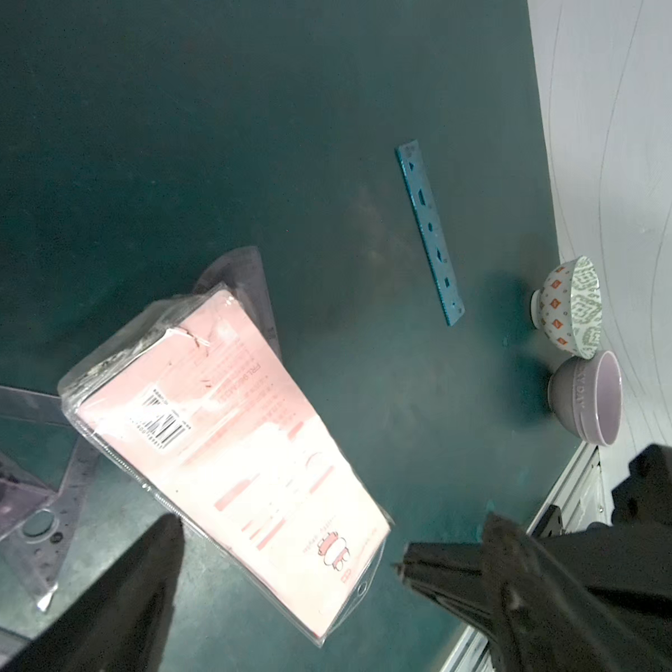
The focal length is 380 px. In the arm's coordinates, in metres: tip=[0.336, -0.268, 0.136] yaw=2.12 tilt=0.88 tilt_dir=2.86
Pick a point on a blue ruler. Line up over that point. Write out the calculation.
Blue ruler: pixel (428, 218)
Going straight down, the gripper lands at: (197, 466)
Error right in the picture ≈ 0.213 m
Error up in the picture ≈ 0.159 m
Picture right, in the arm's axes = (cos(yaw), sin(yaw)) = (cos(2.12), sin(2.12)) = (-0.522, 0.853)
Picture up, in the arm's axes = (-sin(yaw), cos(yaw)) = (-0.853, -0.522)
Move = error right × picture right + error up × picture up = 0.213 × (-0.522, 0.853) + 0.159 × (-0.853, -0.522) = (-0.247, 0.099) m
Goal = tip + move = (0.336, -0.268) + (-0.247, 0.099) = (0.089, -0.169) m
Length of the move = √((-0.247)² + 0.099²) = 0.266 m
Lined up already (within 0.02 m)? 0.266 ≥ 0.02, so no
